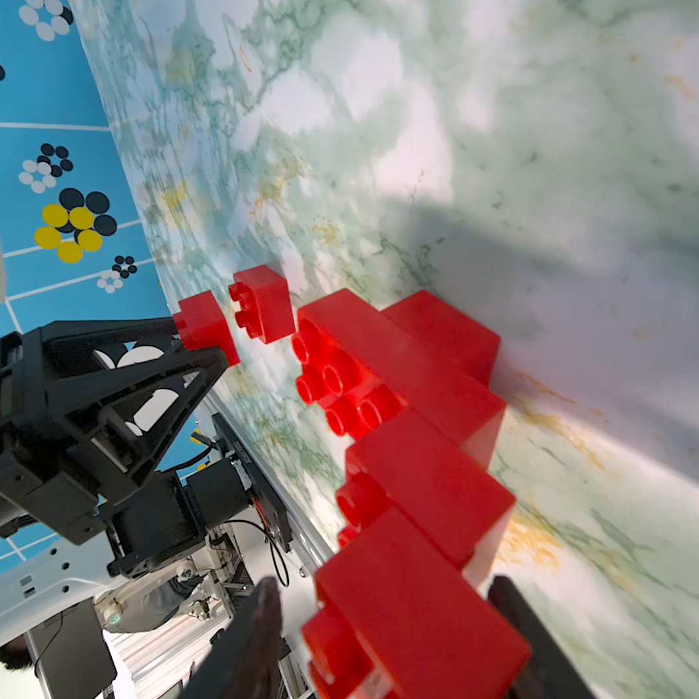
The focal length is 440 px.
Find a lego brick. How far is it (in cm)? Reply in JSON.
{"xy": [258, 290], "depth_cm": 22.3}
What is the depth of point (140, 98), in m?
0.327
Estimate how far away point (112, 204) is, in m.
0.591
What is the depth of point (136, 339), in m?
0.252
